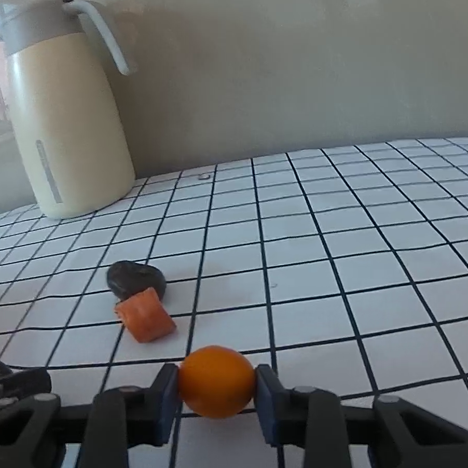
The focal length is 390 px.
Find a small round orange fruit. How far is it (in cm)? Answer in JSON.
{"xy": [216, 382], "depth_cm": 13.1}
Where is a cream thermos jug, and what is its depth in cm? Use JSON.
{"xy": [60, 98], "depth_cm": 36.6}
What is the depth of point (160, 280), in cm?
25.3
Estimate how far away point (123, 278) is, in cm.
24.5
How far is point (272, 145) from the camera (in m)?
0.499
